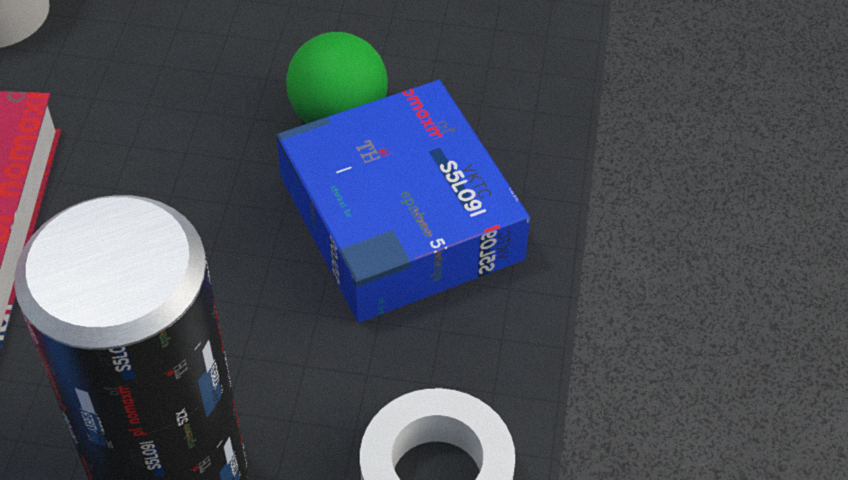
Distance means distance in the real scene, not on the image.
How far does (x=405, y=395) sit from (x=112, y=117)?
7.84 inches

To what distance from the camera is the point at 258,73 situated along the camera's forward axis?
2.003 feet

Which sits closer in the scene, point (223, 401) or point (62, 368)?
point (62, 368)

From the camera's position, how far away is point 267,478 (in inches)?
19.23

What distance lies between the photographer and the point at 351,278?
0.51m

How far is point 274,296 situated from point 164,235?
0.504 feet

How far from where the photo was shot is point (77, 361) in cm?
37.4

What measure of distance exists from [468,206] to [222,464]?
145 mm

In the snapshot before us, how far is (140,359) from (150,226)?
0.127 ft

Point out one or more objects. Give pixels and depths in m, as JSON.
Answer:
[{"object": "ball", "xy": [334, 76], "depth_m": 0.556}, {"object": "box", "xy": [402, 199], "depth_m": 0.530}]

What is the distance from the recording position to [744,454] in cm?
125.2

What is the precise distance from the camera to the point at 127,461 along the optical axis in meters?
0.42

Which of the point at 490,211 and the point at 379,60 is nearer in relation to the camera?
the point at 490,211

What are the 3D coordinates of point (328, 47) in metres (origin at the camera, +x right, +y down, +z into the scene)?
(-0.039, -0.079, 0.561)

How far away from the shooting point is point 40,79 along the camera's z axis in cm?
60.7

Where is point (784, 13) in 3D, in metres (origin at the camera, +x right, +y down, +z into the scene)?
(0.424, -0.267, 1.608)

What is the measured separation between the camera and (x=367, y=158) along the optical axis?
542 millimetres
